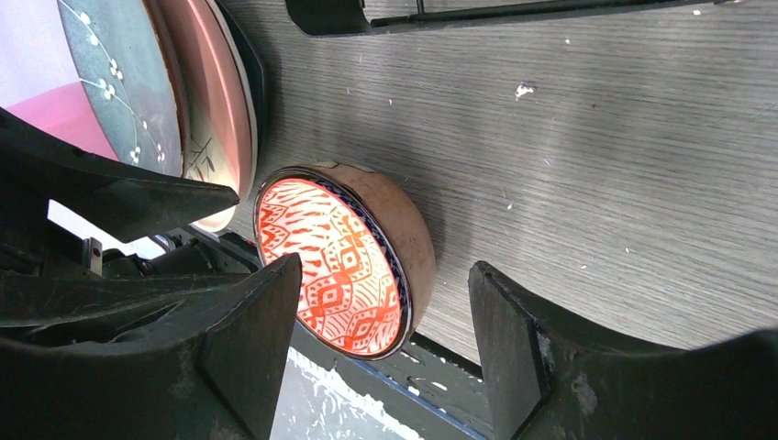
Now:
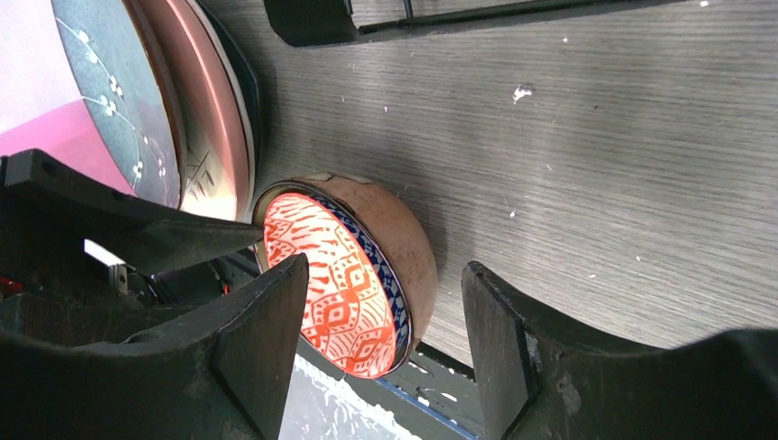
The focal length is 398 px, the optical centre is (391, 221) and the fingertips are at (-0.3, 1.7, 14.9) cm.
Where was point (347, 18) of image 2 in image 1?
[359, 11]
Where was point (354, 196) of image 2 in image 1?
[360, 183]
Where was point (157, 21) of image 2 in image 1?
[166, 6]
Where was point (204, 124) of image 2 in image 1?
[208, 109]
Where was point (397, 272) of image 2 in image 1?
[400, 256]
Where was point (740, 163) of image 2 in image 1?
[724, 162]
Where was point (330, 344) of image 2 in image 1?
[326, 324]
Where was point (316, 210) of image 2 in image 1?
[312, 195]
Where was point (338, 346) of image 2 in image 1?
[335, 326]
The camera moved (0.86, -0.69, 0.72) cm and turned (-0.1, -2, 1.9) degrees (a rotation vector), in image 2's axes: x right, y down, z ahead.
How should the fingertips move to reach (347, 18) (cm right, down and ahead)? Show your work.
Same point in image 1: (359, 11)
Lens distortion: small
With the camera's turn undone = (359, 11) rotated by (0.1, 2, -1.9) degrees = (366, 12)
Disparity in x = 366 − 347 = 19 px
Pixels from centre = 366 − 391 = -25 px
Depth = (focal length × move right − pixels from centre × move ahead) / disparity = (398 × 0.86 − (-25) × 0.72) / 19 = (342.28 − (-18)) / 19 = 360.28 / 19 = 19.0 cm
Right of the camera = (x − centre x) × depth / focal length = (347 − 391) × 19.0 / 398 = -2.1 cm
Down from the camera = (y − centre y) × depth / focal length = (18 − 221) × 19.0 / 398 = -9.7 cm
Offset = (right, down, depth) − fingertips = (-2.1, -9.7, 19.0) − (-0.3, 1.7, 14.9) = (-1.8, -11.4, 4.1) cm
Between the fingers? no
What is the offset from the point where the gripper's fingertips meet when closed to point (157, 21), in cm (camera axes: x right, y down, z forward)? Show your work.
Same point in image 1: (166, 6)
Lens distortion: small
With the camera's turn undone = (166, 6) rotated by (0.1, 2, -1.9) degrees = (177, 16)
Disparity in x = 177 − 157 = 20 px
Pixels from centre = 177 − 391 = -214 px
Depth = (focal length × move right − pixels from centre × move ahead) / disparity = (398 × 0.86 − (-214) × 0.72) / 20 = (342.28 − (-154.08)) / 20 = 496.36 / 20 = 24.8 cm
Right of the camera ≈ -14.8 cm
Down from the camera ≈ -12.6 cm
Offset = (right, down, depth) − fingertips = (-14.8, -12.6, 24.8) − (-0.3, 1.7, 14.9) = (-14.5, -14.3, 9.9) cm
Between the fingers? no
